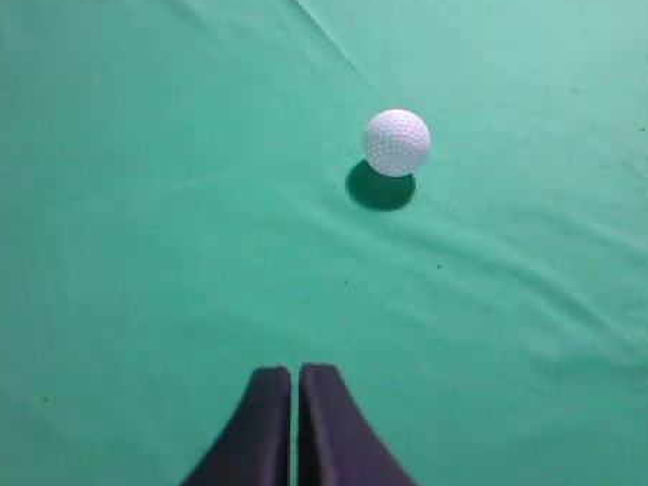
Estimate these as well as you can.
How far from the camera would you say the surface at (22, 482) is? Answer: 29 cm.
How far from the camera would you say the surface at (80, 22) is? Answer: 51 cm.
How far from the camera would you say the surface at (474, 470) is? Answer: 32 cm.
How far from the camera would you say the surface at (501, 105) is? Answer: 50 cm.
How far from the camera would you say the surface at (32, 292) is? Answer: 35 cm.
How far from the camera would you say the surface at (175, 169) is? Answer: 42 cm.
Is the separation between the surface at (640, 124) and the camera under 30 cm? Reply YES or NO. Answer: NO.
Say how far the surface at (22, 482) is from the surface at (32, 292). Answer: 10 cm.
